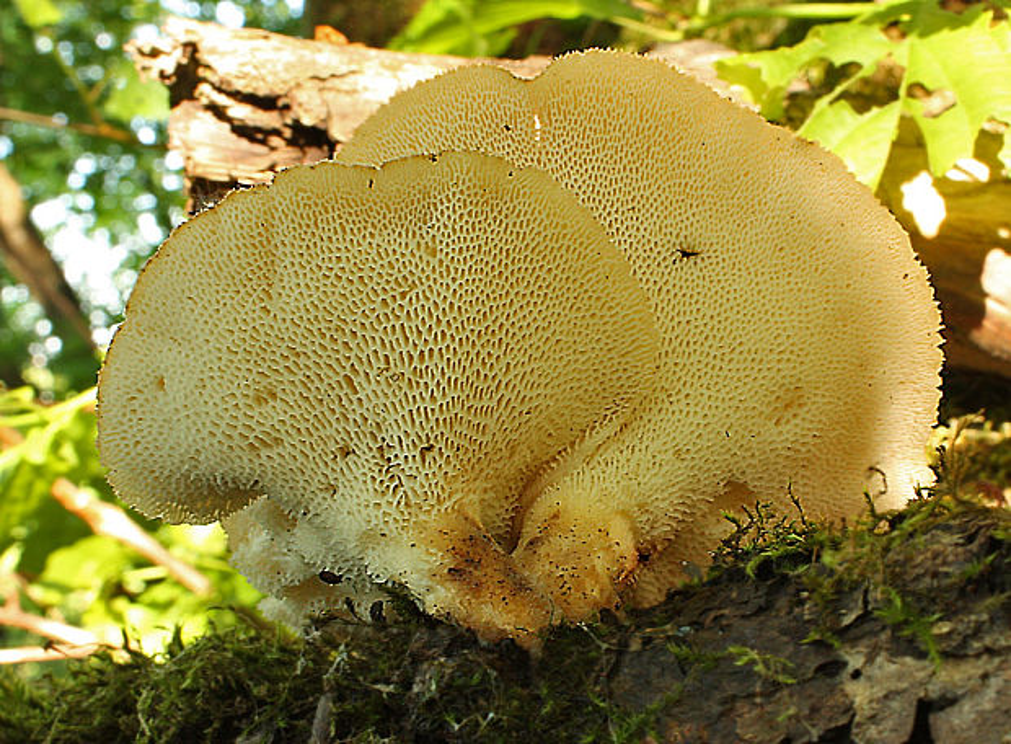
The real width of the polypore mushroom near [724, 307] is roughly 0.06 m.
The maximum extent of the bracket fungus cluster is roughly 0.10 m.
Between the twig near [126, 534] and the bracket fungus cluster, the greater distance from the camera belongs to the twig.
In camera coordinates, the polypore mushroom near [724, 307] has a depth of 0.11 m.
